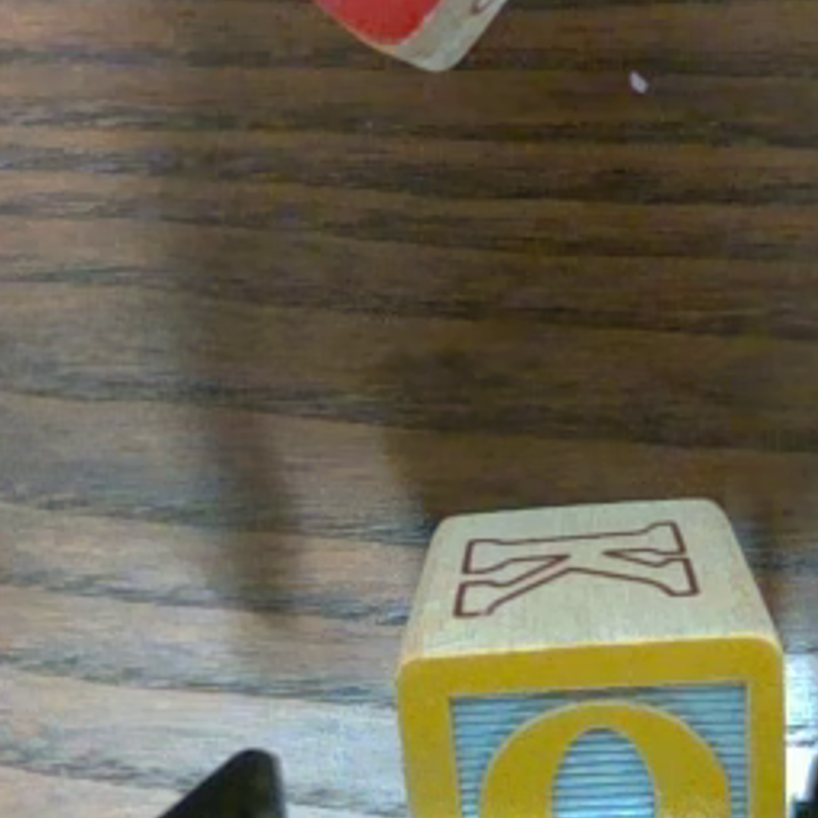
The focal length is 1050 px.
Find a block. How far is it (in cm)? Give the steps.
Location: (595, 656)
Edge pixels: (404, 745), (782, 725)
Size in the image = sqrt((782 - 404)**2 + (745 - 725)**2) = 379 px
Actual size ~ 2.9 cm
Depth = focal length * actual size / size in the image = 1050 * 2.9 / 379 = 8.0 cm
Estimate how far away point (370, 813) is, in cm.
11.7
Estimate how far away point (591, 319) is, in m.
0.100
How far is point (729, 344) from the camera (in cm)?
10.1
